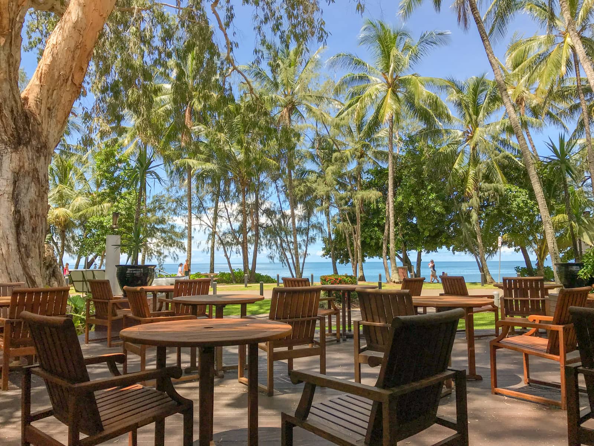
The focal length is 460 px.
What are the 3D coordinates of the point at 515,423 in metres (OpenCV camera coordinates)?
(1.54, 1.41, 3.23)

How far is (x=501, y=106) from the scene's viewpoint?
27172 mm

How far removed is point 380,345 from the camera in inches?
151

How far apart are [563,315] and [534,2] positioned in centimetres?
1829

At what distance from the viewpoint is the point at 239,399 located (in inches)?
154

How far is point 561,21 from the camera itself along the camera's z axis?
1792 centimetres

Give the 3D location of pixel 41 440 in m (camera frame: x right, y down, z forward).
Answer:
(-1.16, 0.99, 2.08)

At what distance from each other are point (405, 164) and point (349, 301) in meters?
22.7

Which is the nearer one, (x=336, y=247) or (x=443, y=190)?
(x=443, y=190)

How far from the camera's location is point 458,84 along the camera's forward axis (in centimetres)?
2572

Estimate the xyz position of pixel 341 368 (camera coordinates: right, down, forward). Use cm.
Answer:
(49, 160, 506)

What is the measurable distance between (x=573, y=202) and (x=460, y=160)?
653 centimetres

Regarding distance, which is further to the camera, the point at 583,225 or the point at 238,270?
the point at 238,270

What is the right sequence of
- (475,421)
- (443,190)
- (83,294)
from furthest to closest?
(443,190) > (83,294) > (475,421)

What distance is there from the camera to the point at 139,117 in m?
10.2

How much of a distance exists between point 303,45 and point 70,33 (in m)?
4.59

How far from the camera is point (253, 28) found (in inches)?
392

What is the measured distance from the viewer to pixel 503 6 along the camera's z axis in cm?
1455

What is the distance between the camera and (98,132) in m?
10.9

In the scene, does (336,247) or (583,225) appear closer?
(583,225)

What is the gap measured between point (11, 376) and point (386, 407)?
4628 millimetres

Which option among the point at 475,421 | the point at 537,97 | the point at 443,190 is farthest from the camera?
the point at 443,190

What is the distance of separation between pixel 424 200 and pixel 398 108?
7388 mm
